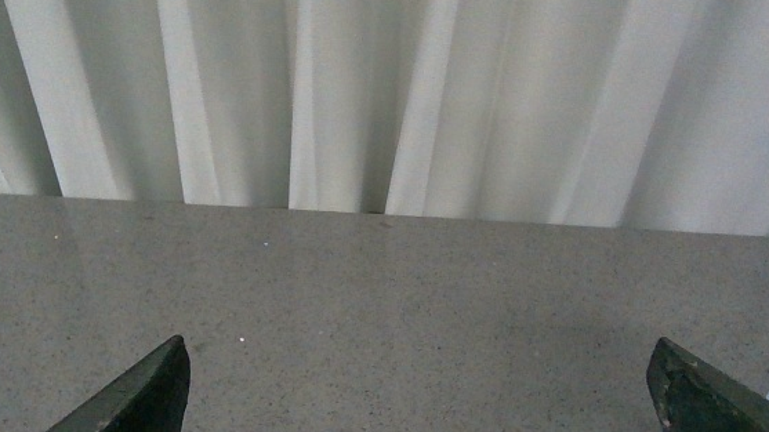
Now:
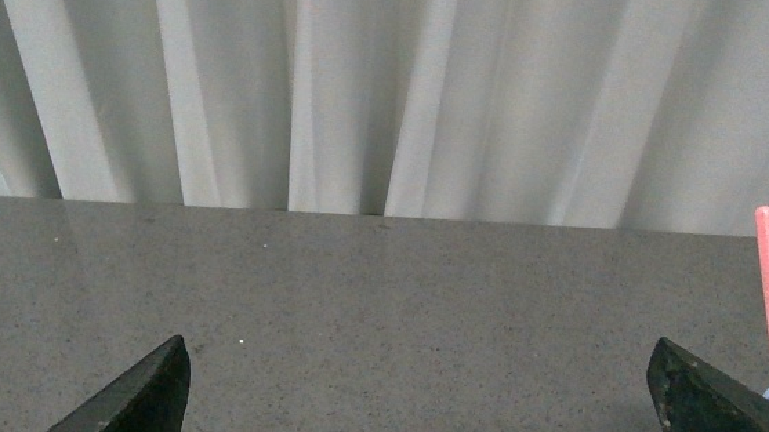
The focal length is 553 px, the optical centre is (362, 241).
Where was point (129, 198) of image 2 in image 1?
[129, 195]
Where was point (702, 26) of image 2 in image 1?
[704, 25]
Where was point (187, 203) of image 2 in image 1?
[187, 201]
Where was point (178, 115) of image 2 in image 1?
[179, 113]
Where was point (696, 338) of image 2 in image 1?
[698, 338]
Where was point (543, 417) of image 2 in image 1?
[544, 416]
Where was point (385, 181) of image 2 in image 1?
[386, 180]
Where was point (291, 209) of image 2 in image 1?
[292, 207]
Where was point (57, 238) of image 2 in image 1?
[57, 236]
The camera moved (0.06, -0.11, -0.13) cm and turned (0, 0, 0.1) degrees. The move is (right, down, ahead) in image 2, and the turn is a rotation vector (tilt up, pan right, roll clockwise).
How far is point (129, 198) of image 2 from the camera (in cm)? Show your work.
In image 1: (129, 195)
Lens distortion: small
Corrected for the turn = (129, 195) rotated by (0, 0, -0.1) degrees = (129, 195)
Shift in y = 195 - 198 = -3 px, too small to triangulate
Depth by eye ~ 70.3 cm
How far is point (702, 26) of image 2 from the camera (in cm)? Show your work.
In image 1: (704, 25)
Lens distortion: small
Corrected for the turn = (704, 25) rotated by (0, 0, -0.1) degrees = (704, 24)
Shift in x = 704 - 702 = 2 px, too small to triangulate
Depth by eye ~ 55.7 cm
